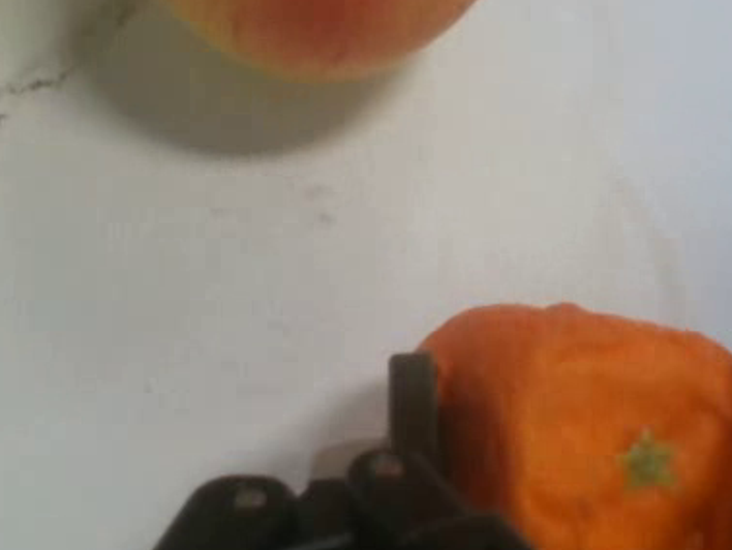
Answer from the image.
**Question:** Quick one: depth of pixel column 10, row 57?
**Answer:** Relative to the camera, pixel column 10, row 57 sits at a depth of 257 millimetres.

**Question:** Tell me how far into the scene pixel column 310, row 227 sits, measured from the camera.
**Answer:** In camera coordinates, pixel column 310, row 227 has a depth of 261 millimetres.

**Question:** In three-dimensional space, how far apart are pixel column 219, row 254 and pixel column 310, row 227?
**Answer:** Measured in 3D, the distance from pixel column 219, row 254 to pixel column 310, row 227 is 21 millimetres.

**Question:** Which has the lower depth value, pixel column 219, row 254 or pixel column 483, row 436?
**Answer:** Of pixel column 219, row 254 and pixel column 483, row 436, the camera is closer to pixel column 483, row 436.

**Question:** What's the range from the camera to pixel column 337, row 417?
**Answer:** Pixel column 337, row 417 is at a depth of 255 millimetres.

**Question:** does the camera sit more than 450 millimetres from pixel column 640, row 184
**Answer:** no

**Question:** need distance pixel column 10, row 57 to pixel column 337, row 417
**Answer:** The 3D distance between pixel column 10, row 57 and pixel column 337, row 417 comes to 107 millimetres.

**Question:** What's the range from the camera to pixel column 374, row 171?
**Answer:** The range from the camera to pixel column 374, row 171 is 266 millimetres.

